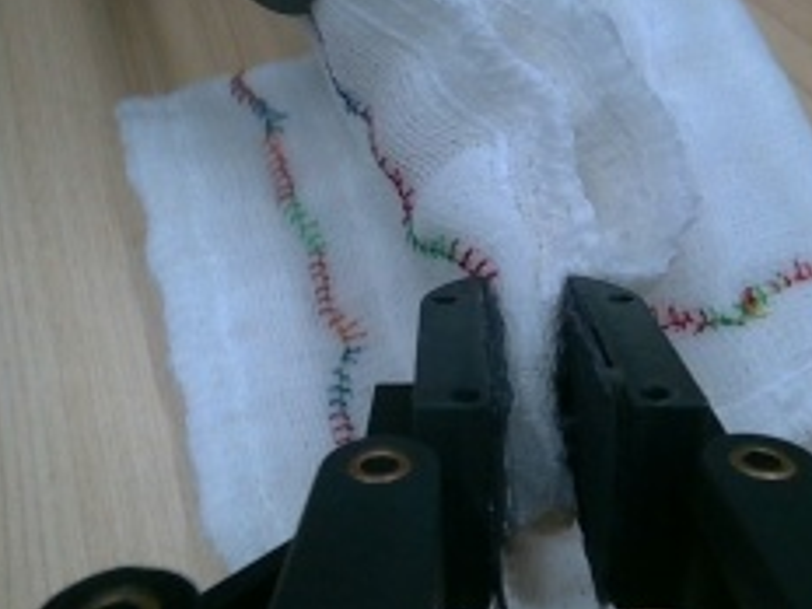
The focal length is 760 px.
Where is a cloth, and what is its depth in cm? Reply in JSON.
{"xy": [530, 127], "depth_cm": 11.0}
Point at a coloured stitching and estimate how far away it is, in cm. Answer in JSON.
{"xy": [344, 327], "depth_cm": 15.3}
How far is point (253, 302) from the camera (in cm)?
15.8
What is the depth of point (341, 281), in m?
0.158
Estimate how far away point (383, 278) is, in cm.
15.6
